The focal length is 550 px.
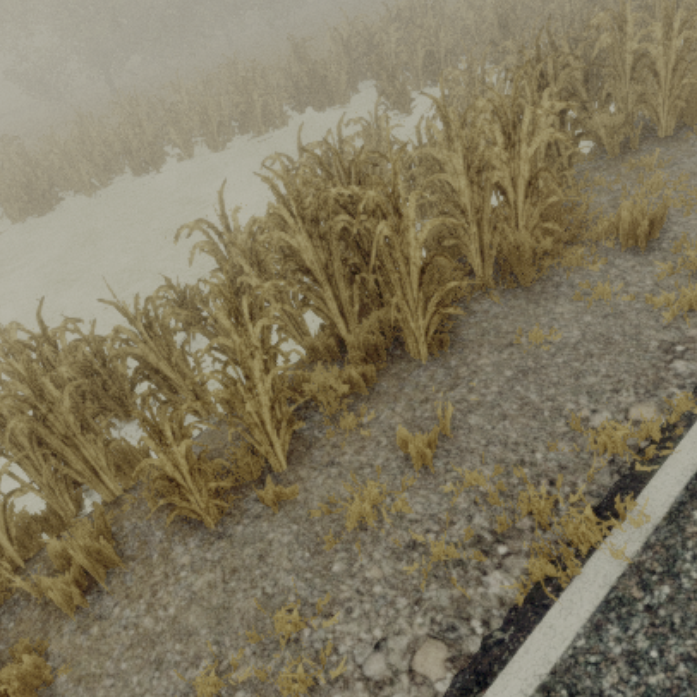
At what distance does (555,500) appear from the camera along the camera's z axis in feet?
12.1

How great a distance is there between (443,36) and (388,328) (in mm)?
13074

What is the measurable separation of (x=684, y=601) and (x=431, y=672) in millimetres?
1311

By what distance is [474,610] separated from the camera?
10.5 feet

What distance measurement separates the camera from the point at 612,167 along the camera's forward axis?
25.4 feet

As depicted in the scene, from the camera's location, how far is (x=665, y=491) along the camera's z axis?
345 centimetres

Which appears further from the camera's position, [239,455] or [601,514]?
[239,455]

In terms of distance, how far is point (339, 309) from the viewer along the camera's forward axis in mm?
5444

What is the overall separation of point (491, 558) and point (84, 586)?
114 inches

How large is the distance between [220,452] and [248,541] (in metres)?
1.06

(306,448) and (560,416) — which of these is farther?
(306,448)

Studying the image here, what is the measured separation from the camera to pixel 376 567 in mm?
3578

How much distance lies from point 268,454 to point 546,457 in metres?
2.01

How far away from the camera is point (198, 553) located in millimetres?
3940

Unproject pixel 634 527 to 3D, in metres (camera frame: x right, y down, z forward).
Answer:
(1.56, 1.00, 3.20)

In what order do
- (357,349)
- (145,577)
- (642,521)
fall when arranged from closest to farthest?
1. (642,521)
2. (145,577)
3. (357,349)

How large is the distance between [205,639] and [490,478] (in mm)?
2193

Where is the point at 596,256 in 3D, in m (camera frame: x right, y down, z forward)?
(2.46, -0.92, 5.82)

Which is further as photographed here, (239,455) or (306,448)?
(306,448)

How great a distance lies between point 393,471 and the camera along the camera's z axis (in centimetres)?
421

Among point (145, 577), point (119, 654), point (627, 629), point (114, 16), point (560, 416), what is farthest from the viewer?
point (114, 16)

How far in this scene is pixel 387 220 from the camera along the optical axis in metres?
4.51

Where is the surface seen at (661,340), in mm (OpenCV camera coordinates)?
(2517, -57, 4748)
